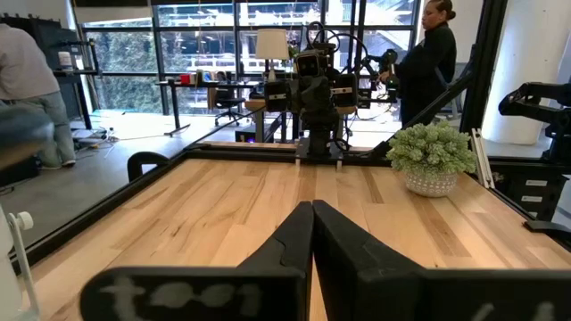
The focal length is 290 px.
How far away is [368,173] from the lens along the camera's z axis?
69.8 cm

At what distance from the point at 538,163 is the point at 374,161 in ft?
1.23

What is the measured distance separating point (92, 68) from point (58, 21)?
61.7cm

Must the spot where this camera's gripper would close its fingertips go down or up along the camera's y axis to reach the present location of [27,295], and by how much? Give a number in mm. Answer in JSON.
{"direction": "down", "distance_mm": 120}

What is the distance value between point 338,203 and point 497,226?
26.3cm

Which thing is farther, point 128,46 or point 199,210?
point 128,46

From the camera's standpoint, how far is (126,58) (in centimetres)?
401.7

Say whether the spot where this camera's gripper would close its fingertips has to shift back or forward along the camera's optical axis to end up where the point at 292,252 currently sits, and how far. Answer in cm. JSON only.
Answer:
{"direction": "back", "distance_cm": 4.3}

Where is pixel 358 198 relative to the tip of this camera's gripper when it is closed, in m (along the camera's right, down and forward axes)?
(0.130, 0.050, 0.460)

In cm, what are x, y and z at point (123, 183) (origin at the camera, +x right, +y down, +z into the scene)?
(-153.2, 18.4, 269.0)

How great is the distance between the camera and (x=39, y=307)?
0.31m

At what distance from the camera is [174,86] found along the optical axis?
11.966ft

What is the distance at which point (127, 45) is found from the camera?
156.04 inches

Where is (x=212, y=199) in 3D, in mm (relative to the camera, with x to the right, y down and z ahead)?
(-145, 70, 563)

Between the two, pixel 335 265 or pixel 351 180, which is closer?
pixel 335 265

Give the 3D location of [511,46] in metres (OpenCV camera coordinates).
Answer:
(2.128, -1.108, 2.708)

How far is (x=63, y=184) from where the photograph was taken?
266.6cm

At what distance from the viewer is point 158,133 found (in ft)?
12.61

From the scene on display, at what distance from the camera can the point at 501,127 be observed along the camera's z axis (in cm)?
316.0

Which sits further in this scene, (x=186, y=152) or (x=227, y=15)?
(x=227, y=15)

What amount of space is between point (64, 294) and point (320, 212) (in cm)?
38.0

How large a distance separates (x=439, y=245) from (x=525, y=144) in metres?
3.59

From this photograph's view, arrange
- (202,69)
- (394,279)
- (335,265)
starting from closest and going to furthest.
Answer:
(394,279), (335,265), (202,69)

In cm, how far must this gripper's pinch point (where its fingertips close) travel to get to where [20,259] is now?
29.9

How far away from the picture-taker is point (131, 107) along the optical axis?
13.830 feet

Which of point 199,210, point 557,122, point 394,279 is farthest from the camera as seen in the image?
point 557,122

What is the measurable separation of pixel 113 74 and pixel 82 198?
2.43 metres
